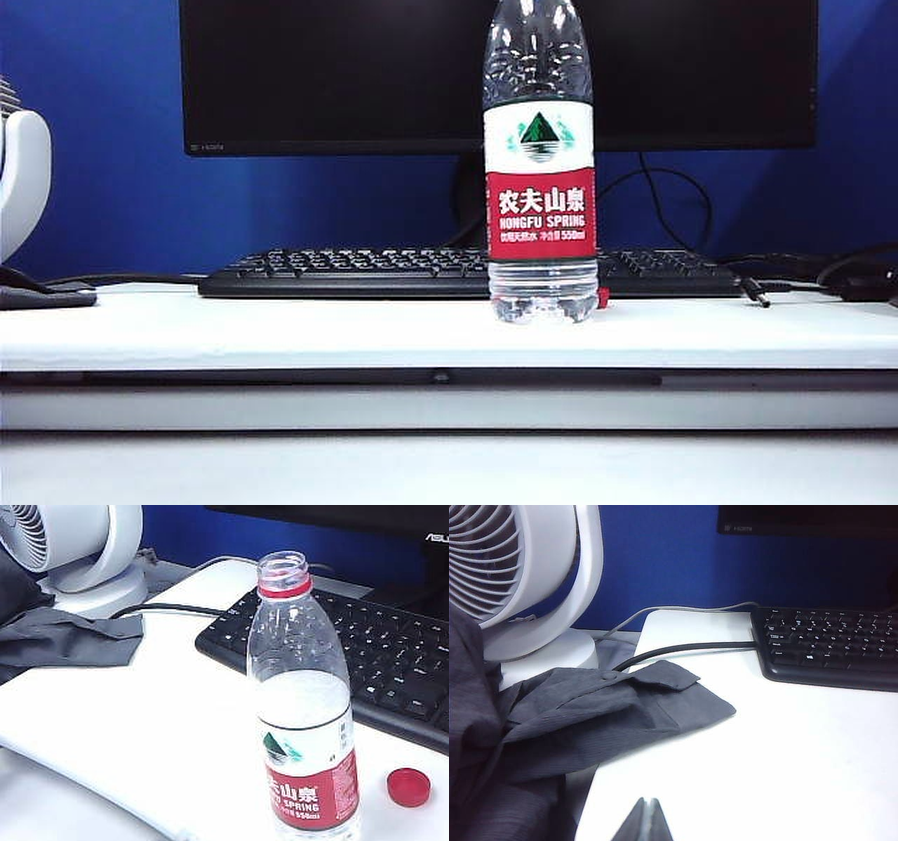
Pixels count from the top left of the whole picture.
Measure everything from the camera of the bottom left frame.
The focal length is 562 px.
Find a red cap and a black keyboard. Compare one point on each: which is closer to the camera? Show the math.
Red cap: pixel (408, 785), depth ≈ 44.3 cm
Black keyboard: pixel (438, 674), depth ≈ 52.8 cm
Depths: 44.3 < 52.8
Closer to the camera: red cap
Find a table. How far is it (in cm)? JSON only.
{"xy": [129, 742], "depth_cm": 55.0}
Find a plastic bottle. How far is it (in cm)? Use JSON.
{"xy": [301, 712], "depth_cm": 33.8}
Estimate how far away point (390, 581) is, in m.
0.74
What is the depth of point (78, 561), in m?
0.85
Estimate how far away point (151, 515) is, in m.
1.03
